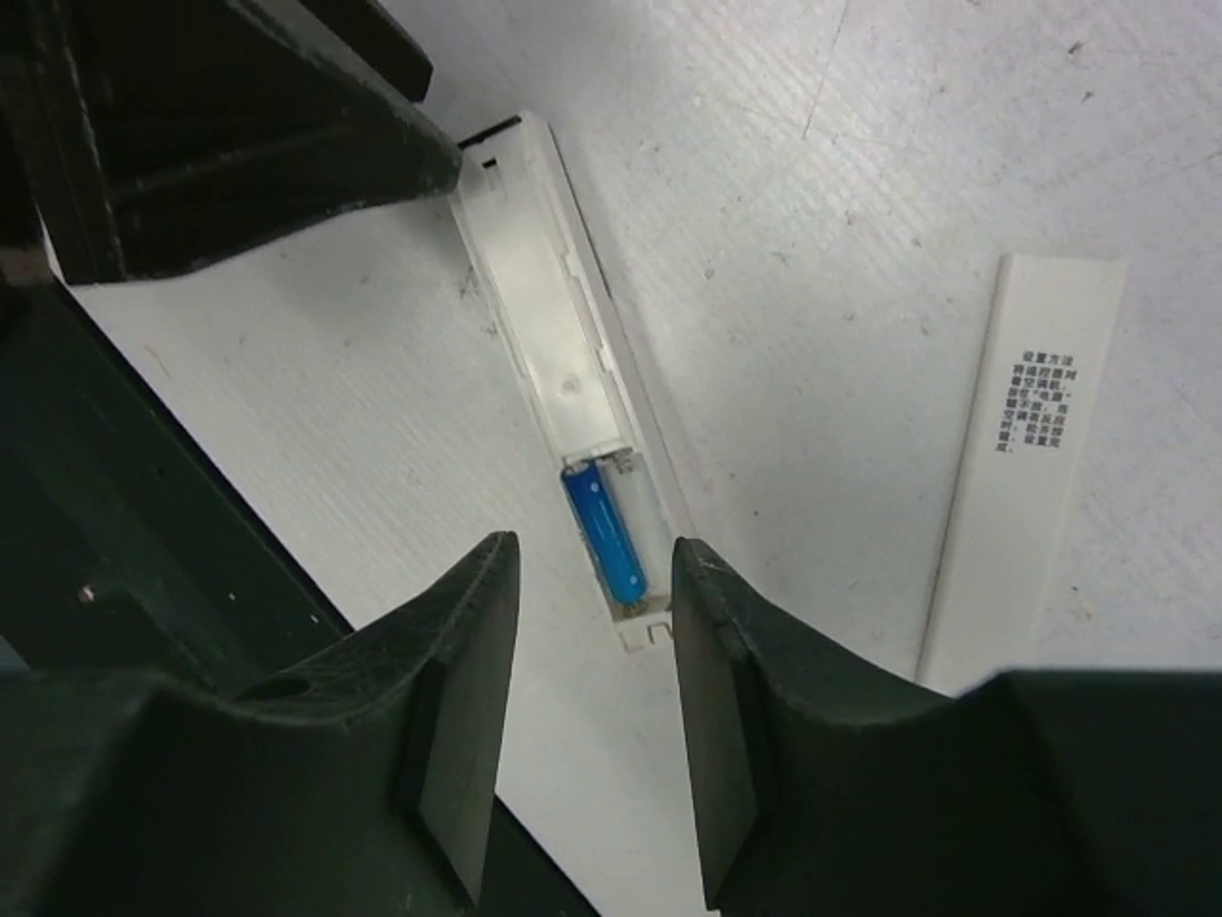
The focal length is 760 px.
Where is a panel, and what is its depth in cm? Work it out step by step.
Position in the image: (1026, 478)
Edge pixels: (961, 463), (1069, 485)
Span in the image = sqrt((1069 - 961)^2 + (485 - 463)^2) = 110 px
Real span ≈ 2.7 cm
Distance = focal length * real span / span in the image = 760 * 2.7 / 110 = 18.7 cm
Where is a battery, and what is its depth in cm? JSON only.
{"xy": [611, 537], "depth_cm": 21.2}
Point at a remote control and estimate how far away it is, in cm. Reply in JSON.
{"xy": [552, 325], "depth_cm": 20.9}
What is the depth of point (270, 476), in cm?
26.1
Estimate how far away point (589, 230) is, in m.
0.215
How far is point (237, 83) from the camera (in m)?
0.134
